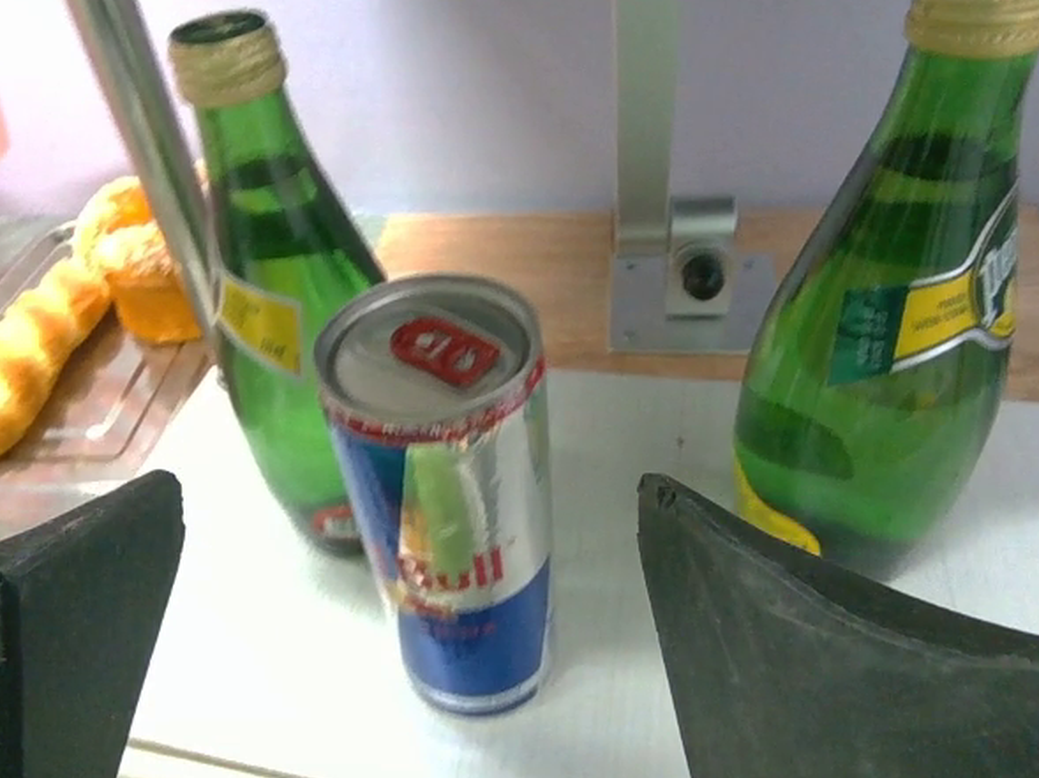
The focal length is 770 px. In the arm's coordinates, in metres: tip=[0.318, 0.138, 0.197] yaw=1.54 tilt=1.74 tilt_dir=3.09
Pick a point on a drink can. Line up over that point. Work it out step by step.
Drink can: pixel (431, 344)
Going straight down, the gripper lands at: (479, 772)
Offset right in the image ≈ 0.005 m (measured parallel to the ground, though from here the point appears left of the landing spot)
Offset up in the image ≈ 0.036 m
Image right, in the arm's axes = (cos(yaw), sin(yaw)) = (cos(1.54), sin(1.54)) = (0.031, 1.000)
Image up, in the arm's axes = (-sin(yaw), cos(yaw)) = (-1.000, 0.031)
Move = offset right · image right + offset up · image up = 0.005 · (0.031, 1.000) + 0.036 · (-1.000, 0.031) = (-0.036, 0.006) m
Goal = tip + move = (0.318, 0.138) + (-0.036, 0.006) = (0.282, 0.144) m
Length of the move = √((-0.036)² + 0.006²) = 0.036 m
Lined up before moving (within 0.02 m)? 0.036 ≥ 0.02, so no
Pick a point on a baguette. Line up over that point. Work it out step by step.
Baguette: pixel (25, 344)
Going straight down, the gripper lands at: (479, 772)
Offset right in the image ≈ -0.288 m
Offset up in the image ≈ 0.293 m
Image right, in the arm's axes = (cos(yaw), sin(yaw)) = (cos(1.54), sin(1.54)) = (0.031, 1.000)
Image up, in the arm's axes = (-sin(yaw), cos(yaw)) = (-1.000, 0.031)
Move = offset right · image right + offset up · image up = -0.288 · (0.031, 1.000) + 0.293 · (-1.000, 0.031) = (-0.302, -0.279) m
Goal = tip + move = (0.318, 0.138) + (-0.302, -0.279) = (0.016, -0.141) m
Length of the move = √((-0.302)² + (-0.279)²) = 0.411 m
Lined up before moving (within 0.02 m)? 0.411 ≥ 0.02, so no
